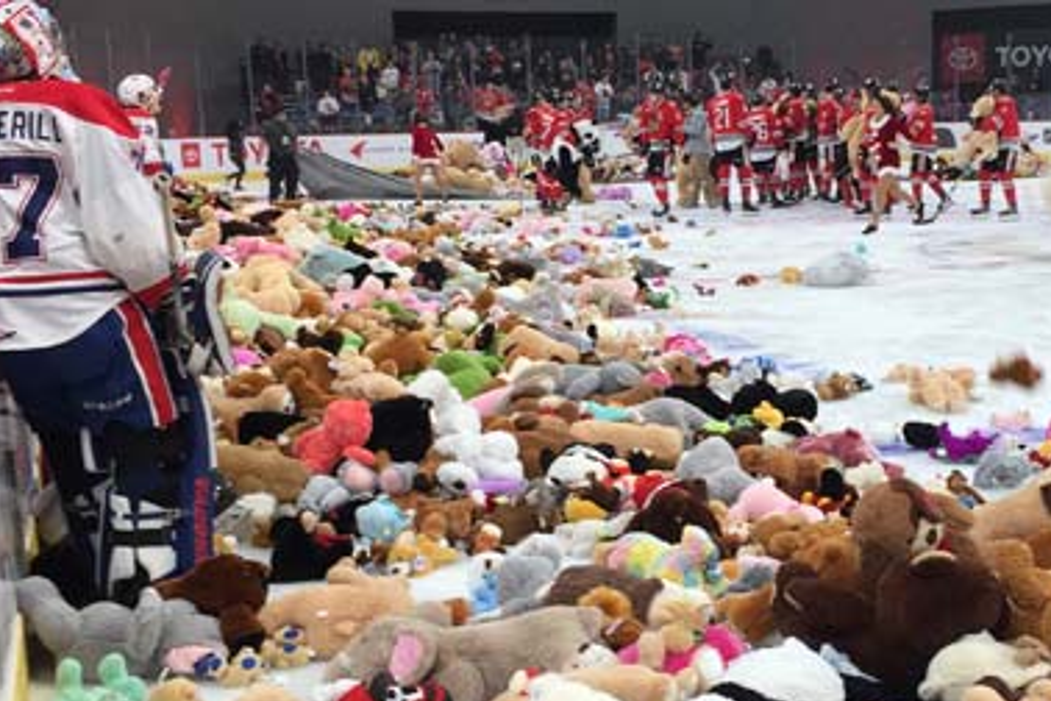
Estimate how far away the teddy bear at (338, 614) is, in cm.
377.5
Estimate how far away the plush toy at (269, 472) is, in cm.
491.8
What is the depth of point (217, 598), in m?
3.770
